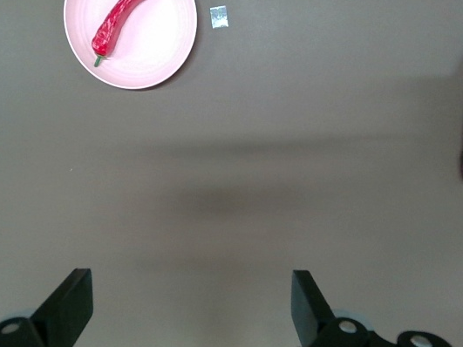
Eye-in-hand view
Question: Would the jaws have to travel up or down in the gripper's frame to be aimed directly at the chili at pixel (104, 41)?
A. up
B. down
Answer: A. up

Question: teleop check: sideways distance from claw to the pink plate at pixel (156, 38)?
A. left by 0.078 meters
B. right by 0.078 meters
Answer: A. left by 0.078 meters

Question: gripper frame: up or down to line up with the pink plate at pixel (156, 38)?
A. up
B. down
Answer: A. up

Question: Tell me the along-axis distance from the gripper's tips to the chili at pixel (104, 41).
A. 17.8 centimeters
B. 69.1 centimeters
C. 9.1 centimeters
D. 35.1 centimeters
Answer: D. 35.1 centimeters

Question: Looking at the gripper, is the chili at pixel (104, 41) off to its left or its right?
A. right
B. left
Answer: B. left

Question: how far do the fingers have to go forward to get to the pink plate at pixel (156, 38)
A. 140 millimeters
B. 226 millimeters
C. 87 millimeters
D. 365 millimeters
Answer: D. 365 millimeters

